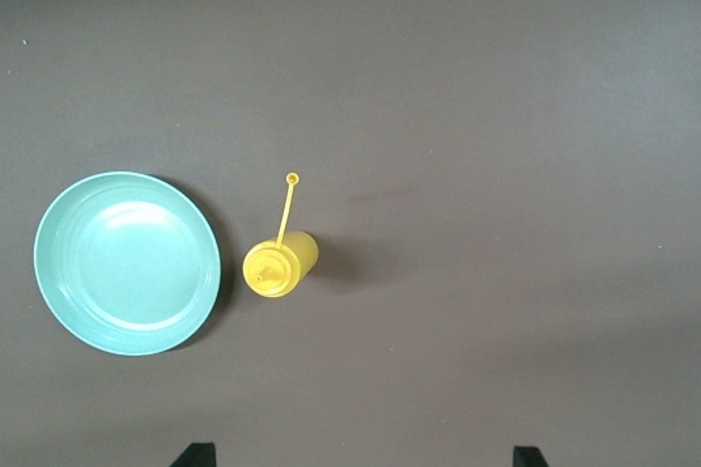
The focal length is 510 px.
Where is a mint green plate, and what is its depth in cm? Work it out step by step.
Location: (127, 263)
Endpoints: (34, 263), (220, 263)
Apparent size = 220 - 34 = 186 px
Actual size ~ 19.7 cm
Distance = focal length * actual size / apparent size = 510 * 19.7 / 186 = 54.0 cm
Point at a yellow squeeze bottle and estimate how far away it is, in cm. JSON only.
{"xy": [275, 264], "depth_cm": 41.4}
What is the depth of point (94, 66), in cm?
53.1
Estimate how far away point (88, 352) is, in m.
0.58
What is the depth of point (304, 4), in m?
0.52
